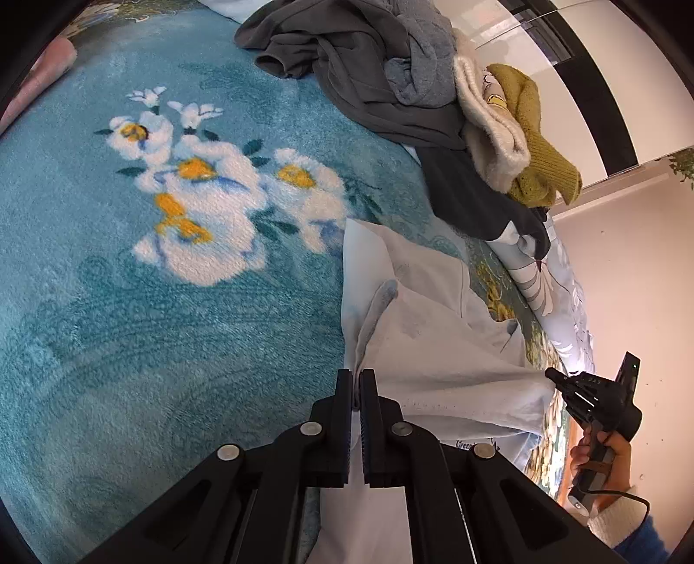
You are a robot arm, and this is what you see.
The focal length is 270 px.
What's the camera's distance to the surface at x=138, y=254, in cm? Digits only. 10.6
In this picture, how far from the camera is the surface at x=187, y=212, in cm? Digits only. 12.8
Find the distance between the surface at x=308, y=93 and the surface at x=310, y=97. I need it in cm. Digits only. 0.8
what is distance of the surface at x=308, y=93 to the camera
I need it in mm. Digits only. 217
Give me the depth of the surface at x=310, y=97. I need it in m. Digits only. 0.216
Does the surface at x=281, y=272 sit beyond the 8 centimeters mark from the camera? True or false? True
